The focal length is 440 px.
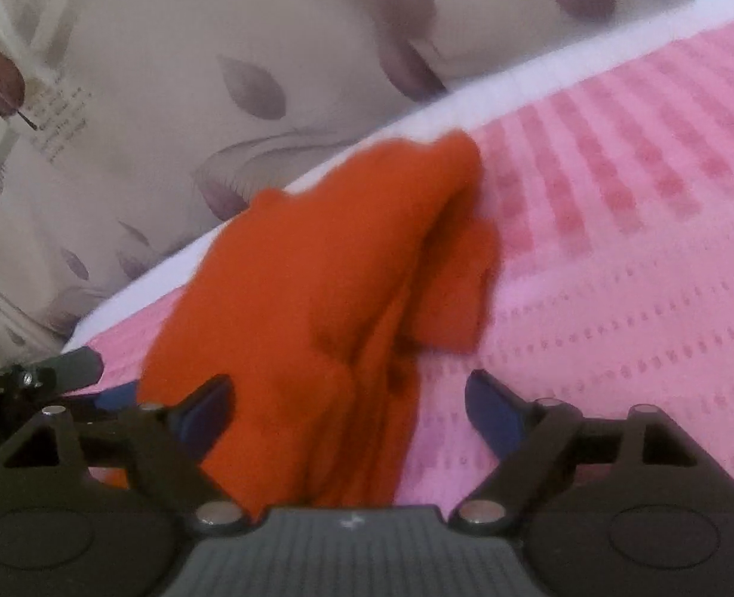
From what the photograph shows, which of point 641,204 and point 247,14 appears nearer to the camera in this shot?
point 641,204

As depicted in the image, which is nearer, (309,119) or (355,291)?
(355,291)

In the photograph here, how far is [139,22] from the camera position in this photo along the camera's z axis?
337 mm

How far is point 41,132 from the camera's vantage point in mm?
381

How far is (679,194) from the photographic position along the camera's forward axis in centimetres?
14.6

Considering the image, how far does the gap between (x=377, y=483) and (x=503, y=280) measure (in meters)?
0.096

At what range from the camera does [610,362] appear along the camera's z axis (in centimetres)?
12.8

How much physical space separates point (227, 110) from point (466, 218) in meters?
0.312

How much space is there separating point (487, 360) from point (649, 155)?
0.403 feet

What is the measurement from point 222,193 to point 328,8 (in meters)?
0.252

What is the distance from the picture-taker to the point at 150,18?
334 millimetres

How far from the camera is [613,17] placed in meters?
0.273

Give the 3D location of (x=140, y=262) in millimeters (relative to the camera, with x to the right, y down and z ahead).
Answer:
(-340, -52, 609)

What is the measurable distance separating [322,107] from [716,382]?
386 millimetres

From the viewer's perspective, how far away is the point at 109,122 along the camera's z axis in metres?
0.424

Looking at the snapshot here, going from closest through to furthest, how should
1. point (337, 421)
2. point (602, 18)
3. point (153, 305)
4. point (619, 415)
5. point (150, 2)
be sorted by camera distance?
point (619, 415) < point (337, 421) < point (602, 18) < point (150, 2) < point (153, 305)

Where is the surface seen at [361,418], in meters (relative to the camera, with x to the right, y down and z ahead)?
(-0.002, 0.042, 0.152)

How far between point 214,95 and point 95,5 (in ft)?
0.570

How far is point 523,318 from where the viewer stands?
0.163 metres

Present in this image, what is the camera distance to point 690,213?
0.138 metres

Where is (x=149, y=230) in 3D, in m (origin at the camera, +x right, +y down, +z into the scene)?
(-0.289, -0.088, 0.541)

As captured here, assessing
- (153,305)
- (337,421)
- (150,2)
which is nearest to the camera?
(337,421)

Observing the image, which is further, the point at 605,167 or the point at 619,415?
the point at 605,167
